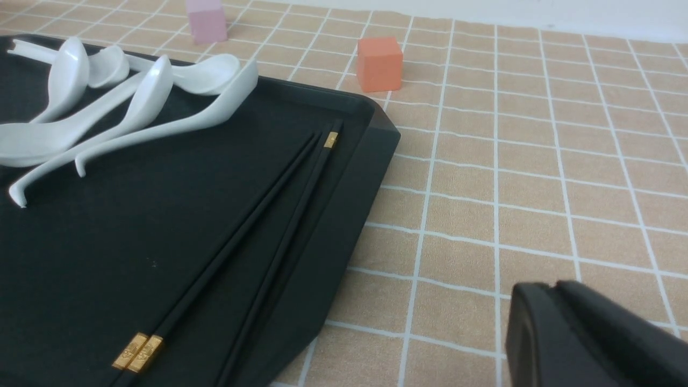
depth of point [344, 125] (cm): 40.7
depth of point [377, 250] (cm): 30.7
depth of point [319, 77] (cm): 47.6
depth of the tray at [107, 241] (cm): 30.5
